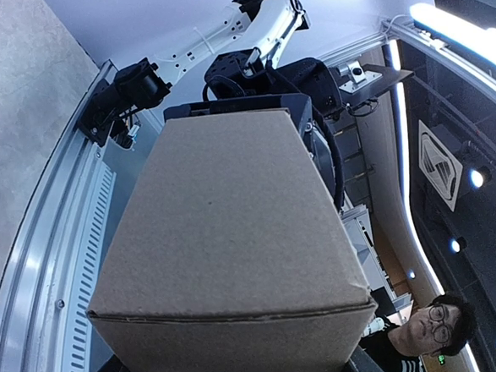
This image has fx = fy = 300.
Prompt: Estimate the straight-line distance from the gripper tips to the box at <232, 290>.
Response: 0.049 metres.

